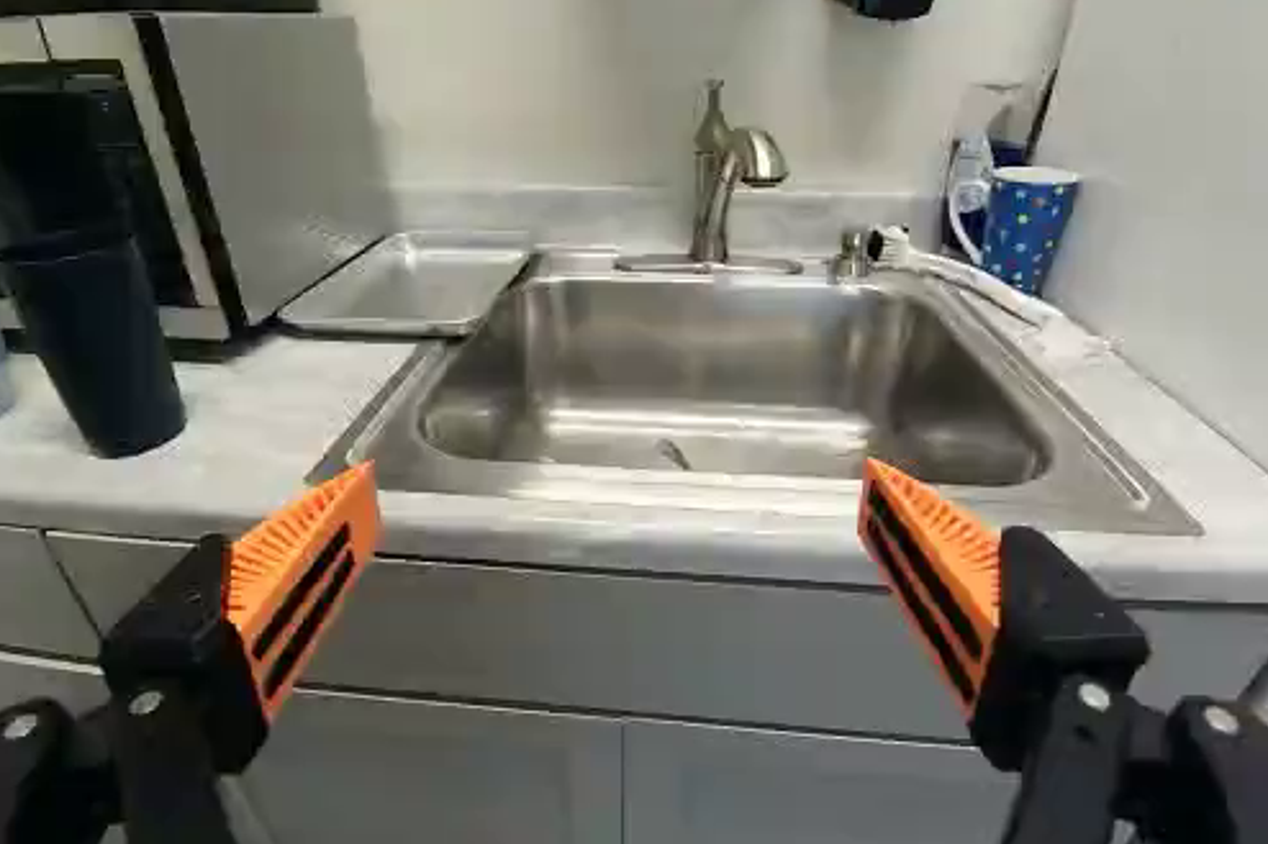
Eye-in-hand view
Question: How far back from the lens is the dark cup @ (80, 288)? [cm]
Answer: around 41.6 centimeters

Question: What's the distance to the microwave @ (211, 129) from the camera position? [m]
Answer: around 0.555 meters

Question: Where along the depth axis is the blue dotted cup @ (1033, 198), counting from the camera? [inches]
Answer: around 27.0 inches

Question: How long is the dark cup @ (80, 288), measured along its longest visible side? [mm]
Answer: around 180 millimeters

